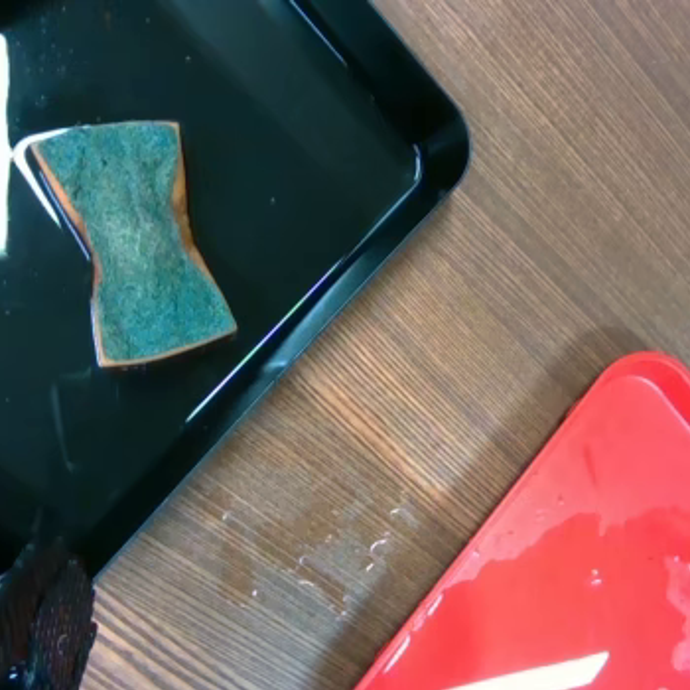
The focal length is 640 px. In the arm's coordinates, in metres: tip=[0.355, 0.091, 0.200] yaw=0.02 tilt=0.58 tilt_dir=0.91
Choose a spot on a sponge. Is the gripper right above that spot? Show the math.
Sponge: at (111, 166)
Where the gripper would land: (234, 430)
Offset right in the image ≈ -0.048 m
Offset up in the image ≈ 0.101 m
Image right, in the arm's axes = (cos(yaw), sin(yaw)) = (cos(0.02), sin(0.02)) = (1.000, 0.020)
Image up, in the arm's axes = (-sin(yaw), cos(yaw)) = (-0.020, 1.000)
Move = offset right × image right + offset up × image up = -0.048 × (1.000, 0.020) + 0.101 × (-0.020, 1.000) = (-0.050, 0.100) m
New position = tip + move = (0.355, 0.091) + (-0.050, 0.100) = (0.305, 0.191) m
Distance to move = √((-0.050)² + 0.100²) = 0.112 m
Lined up (within 0.02 m)? 0.112 ≥ 0.02, so no
